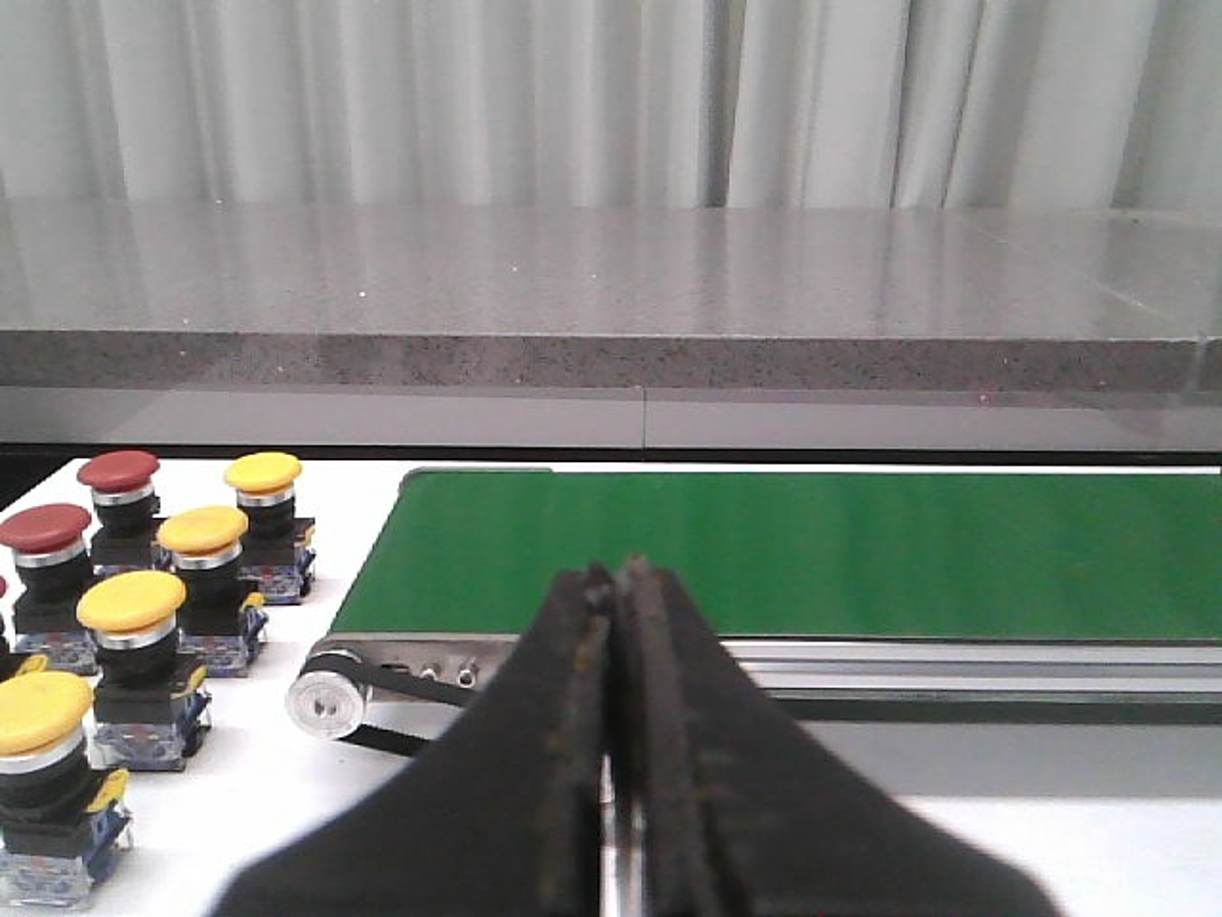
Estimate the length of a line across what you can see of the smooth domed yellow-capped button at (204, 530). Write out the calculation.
Physical size ≈ 3.7 cm
Opposite edges: (159, 530), (245, 530)
Apparent size = 245 - 159 = 86 px
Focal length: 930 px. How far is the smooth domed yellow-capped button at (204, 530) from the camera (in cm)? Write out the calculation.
Depth = focal length × physical size / apparent size = 930 × 3.7 / 86 = 40.0 cm
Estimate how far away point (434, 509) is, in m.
0.453
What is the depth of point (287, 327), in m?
0.657
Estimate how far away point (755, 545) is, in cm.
41.9
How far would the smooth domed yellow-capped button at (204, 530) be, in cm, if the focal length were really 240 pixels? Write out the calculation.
Depth = focal length × physical size / apparent size = 240 × 3.7 / 86 = 10.3 cm
